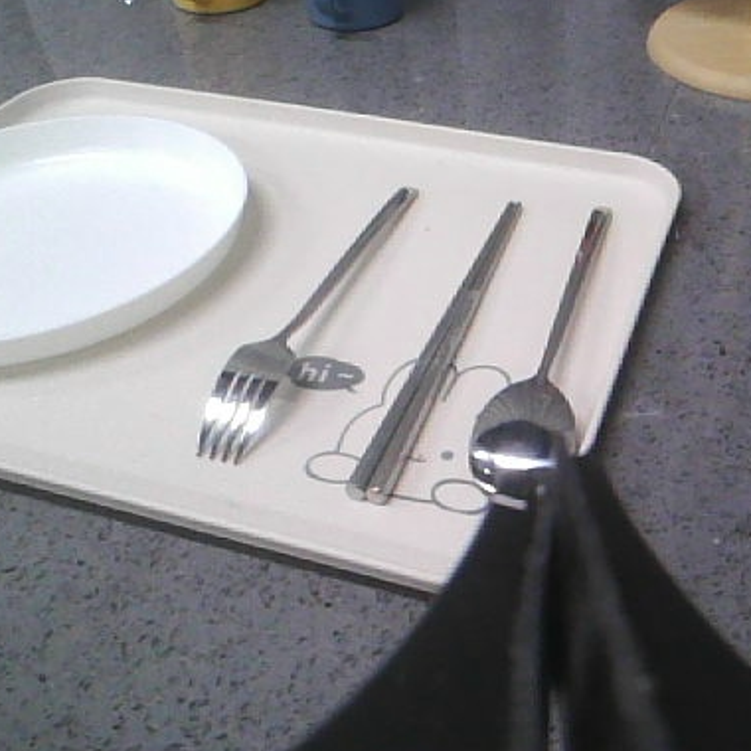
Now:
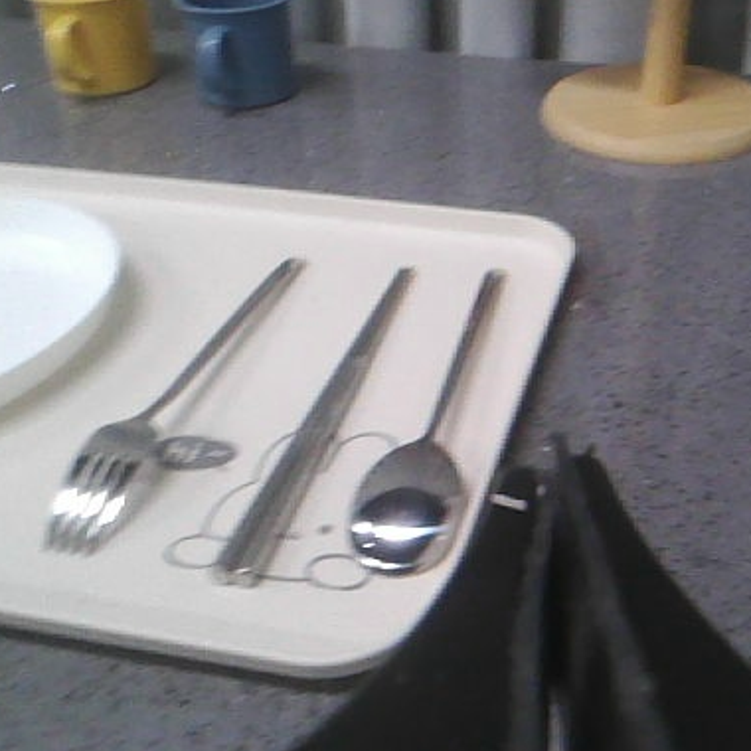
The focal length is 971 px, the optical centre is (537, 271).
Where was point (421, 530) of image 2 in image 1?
[536, 462]
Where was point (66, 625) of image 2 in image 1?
[218, 531]
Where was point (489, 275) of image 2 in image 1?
[596, 214]
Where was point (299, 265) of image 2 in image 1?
[412, 195]
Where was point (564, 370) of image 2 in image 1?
[671, 314]
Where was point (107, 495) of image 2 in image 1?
[250, 409]
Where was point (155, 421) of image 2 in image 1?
[288, 343]
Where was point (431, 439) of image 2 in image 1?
[543, 376]
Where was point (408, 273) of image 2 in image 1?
[516, 209]
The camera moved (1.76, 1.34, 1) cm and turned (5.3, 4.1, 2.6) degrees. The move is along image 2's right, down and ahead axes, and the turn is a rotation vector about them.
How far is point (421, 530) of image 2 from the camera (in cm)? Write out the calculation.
Match in image 1: (536, 462)
Lens distortion: small
With the camera's turn undone = (536, 462) rotated by (-5.3, -4.1, -2.6) degrees = (477, 559)
Disparity in x = 477 - 421 = 56 px
Pixels from centre = 477 - 537 = -60 px
Depth = (focal length * move right - pixels from centre * move ahead) / disparity = (971 * 1.76 - (-60) * 1) / 56 = (1708.96 - (-60)) / 56 = 1768.96 / 56 = 31.6 cm
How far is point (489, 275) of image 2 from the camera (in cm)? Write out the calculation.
Match in image 1: (596, 214)
Lens distortion: small
With the camera's turn undone = (596, 214) rotated by (-5.3, -4.1, -2.6) degrees = (526, 303)
Disparity in x = 526 - 489 = 37 px
Pixels from centre = 526 - 537 = -11 px
Depth = (focal length * move right - pixels from centre * move ahead) / disparity = (971 * 1.76 - (-11) * 1) / 37 = (1708.96 - (-11)) / 37 = 1719.96 / 37 = 46.5 cm
